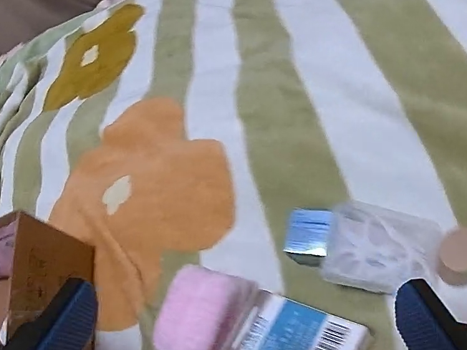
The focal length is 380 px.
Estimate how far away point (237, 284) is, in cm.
26.8
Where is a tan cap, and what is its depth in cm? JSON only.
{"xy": [462, 249], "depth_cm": 21.9}
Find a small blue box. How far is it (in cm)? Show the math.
Position in the image: (310, 226)
Opposite edges: (302, 263), (312, 210)
Apparent size = √((312 - 302)² + (263 - 210)²) = 54 px
Actual size ≈ 3.9 cm
Distance = focal length · actual size / apparent size = 380 · 3.9 / 54 = 27.4 cm
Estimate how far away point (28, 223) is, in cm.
30.4
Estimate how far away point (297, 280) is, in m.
0.281
